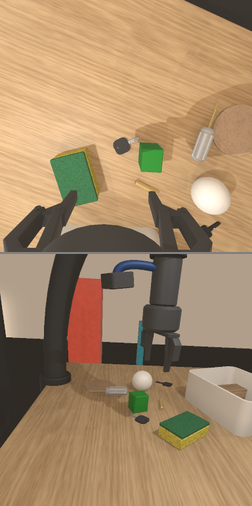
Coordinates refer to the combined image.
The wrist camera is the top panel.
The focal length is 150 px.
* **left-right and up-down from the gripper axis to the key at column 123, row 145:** right: 1.2 centimeters, up: 1.6 centimeters
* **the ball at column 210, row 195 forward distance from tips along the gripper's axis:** 7.7 centimeters
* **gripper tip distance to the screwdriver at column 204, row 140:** 18.0 centimeters
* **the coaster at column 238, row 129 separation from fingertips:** 24.7 centimeters
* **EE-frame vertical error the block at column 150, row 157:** up: 0.7 centimeters
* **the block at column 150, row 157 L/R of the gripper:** right
